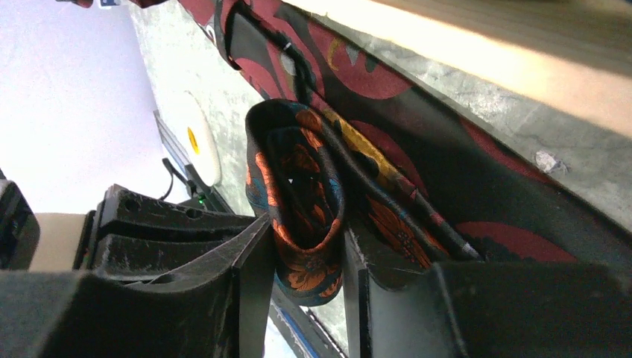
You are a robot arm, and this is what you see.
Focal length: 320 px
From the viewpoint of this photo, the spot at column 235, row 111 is 280mm away.
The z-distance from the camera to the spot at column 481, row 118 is 103mm.
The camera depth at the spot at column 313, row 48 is 153mm.
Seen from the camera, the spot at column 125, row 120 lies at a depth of 606mm.
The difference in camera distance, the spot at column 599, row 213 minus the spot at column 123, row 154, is -550mm.
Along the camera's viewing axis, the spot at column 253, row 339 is 90mm out.
